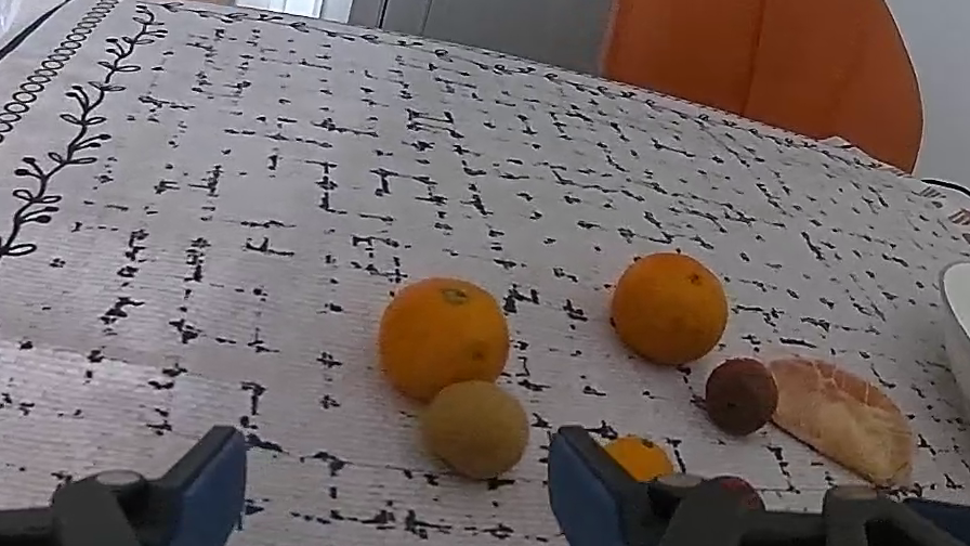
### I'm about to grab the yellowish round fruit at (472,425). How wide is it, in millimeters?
Roughly 28 mm.

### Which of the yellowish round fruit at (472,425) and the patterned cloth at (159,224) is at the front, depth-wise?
the yellowish round fruit

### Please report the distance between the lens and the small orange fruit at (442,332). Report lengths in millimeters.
The camera is 222 mm from the small orange fruit at (442,332).

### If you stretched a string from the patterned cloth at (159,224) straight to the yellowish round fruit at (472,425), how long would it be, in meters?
roughly 0.132 m

